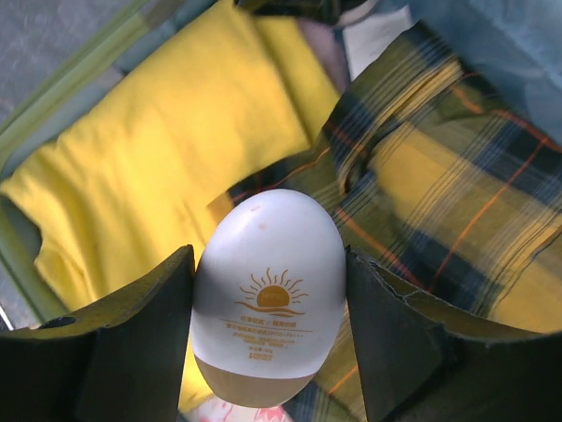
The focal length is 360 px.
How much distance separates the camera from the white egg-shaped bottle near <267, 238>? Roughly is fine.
0.13m
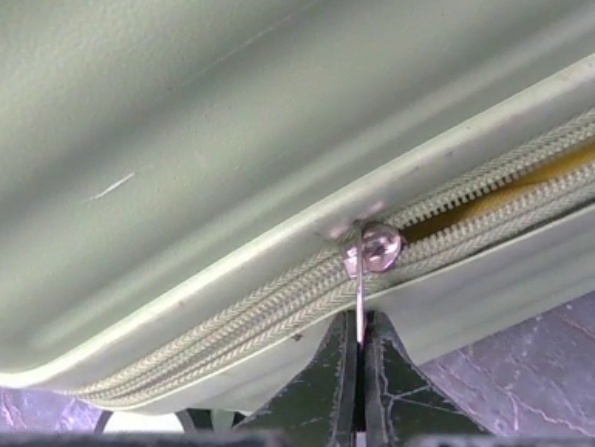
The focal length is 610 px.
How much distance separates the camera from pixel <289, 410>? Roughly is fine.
0.09m
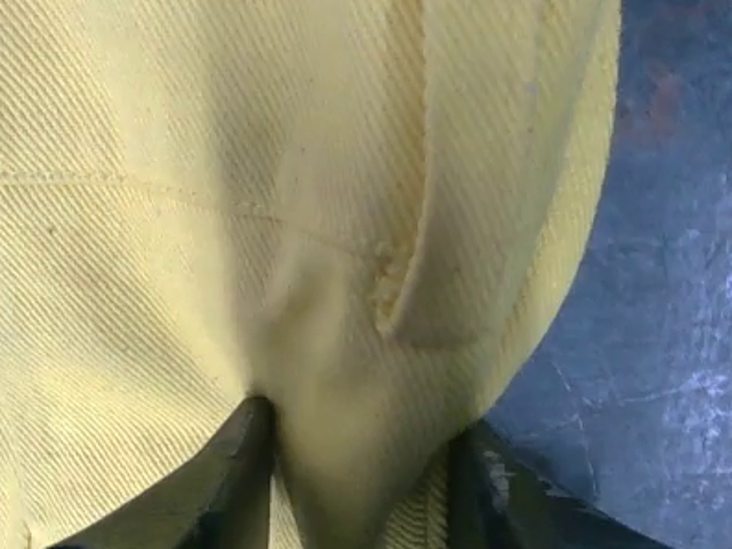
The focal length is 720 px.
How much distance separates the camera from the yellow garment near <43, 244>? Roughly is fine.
0.15m
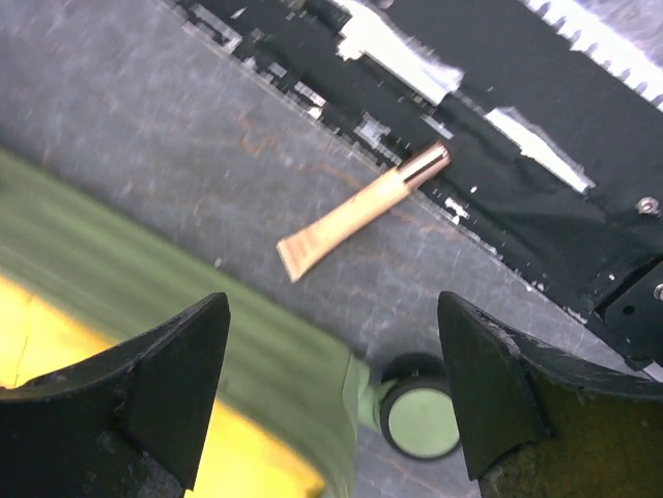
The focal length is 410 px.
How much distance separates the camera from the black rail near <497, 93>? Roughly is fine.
0.22m
